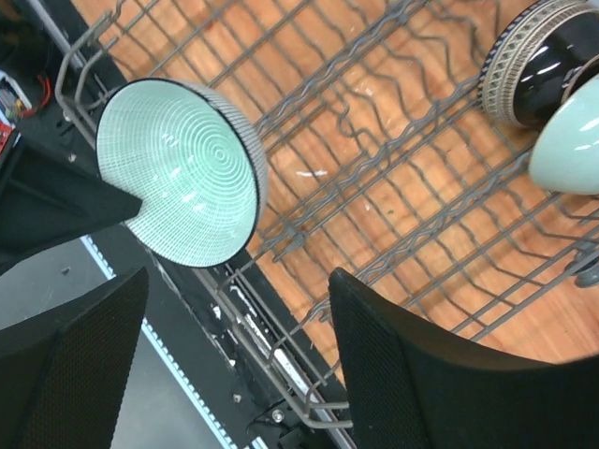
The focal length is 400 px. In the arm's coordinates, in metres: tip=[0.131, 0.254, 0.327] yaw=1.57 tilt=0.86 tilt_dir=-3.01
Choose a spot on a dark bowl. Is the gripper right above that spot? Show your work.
Dark bowl: pixel (555, 47)
Spot straight below the gripper: (291, 235)
Error right in the picture ~ 0.216 m
Error up in the picture ~ 0.156 m
Picture right, in the arm's axes = (cos(yaw), sin(yaw)) = (cos(1.57), sin(1.57)) = (0.001, 1.000)
Picture up, in the arm's axes = (-sin(yaw), cos(yaw)) = (-1.000, 0.001)
Move = error right * picture right + error up * picture up = 0.216 * (0.001, 1.000) + 0.156 * (-1.000, 0.001) = (-0.156, 0.216) m
Target = tip + move = (0.131, 0.254) + (-0.156, 0.216) = (-0.025, 0.470) m
Length of the move = sqrt((-0.156)**2 + 0.216**2) = 0.266 m
Lined up (within 0.02 m)? 0.266 >= 0.02, so no
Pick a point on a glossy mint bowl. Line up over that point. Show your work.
Glossy mint bowl: pixel (181, 153)
Spot straight below the gripper: (291, 235)
Error right in the picture ~ -0.055 m
Error up in the picture ~ 0.060 m
Picture right, in the arm's axes = (cos(yaw), sin(yaw)) = (cos(1.57), sin(1.57)) = (0.001, 1.000)
Picture up, in the arm's axes = (-sin(yaw), cos(yaw)) = (-1.000, 0.001)
Move = error right * picture right + error up * picture up = -0.055 * (0.001, 1.000) + 0.060 * (-1.000, 0.001) = (-0.060, -0.055) m
Target = tip + move = (0.131, 0.254) + (-0.060, -0.055) = (0.071, 0.199) m
Length of the move = sqrt((-0.060)**2 + (-0.055)**2) = 0.081 m
Lined up to begin with (within 0.02 m)? 0.081 >= 0.02, so no
